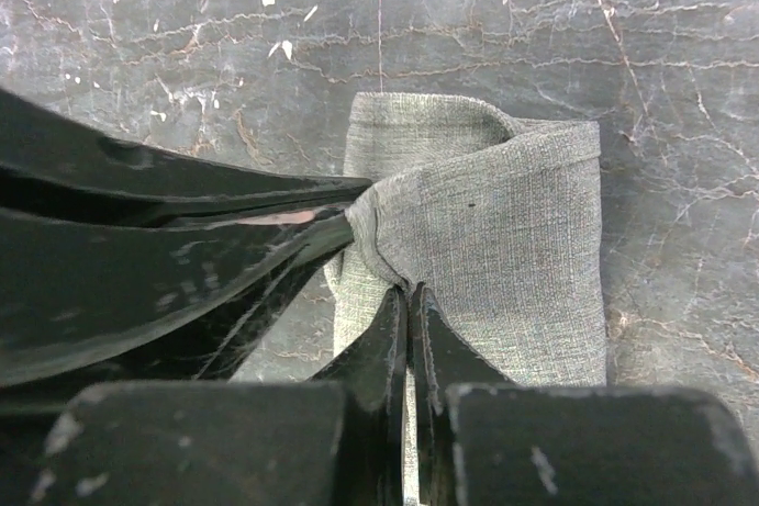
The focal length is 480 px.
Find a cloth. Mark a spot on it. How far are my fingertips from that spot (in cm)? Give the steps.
Where the fingertips would meet: pixel (412, 297), depth ≈ 15.0 cm
Cloth: pixel (476, 215), depth ≈ 14.8 cm
Forward = object depth - fingertip depth = 14.8 - 15.0 = -0.2 cm
Right of the fingertips ≈ 2.0 cm
Down from the fingertips ≈ -2.6 cm
Straight-line distance = sqrt(forward^2 + right^2 + down^2) = sqrt((-0.2)^2 + 2.0^2 + (-2.6)^2) = 3.3 cm
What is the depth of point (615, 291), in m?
0.162
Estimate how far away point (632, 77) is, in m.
0.159
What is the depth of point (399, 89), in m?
0.186
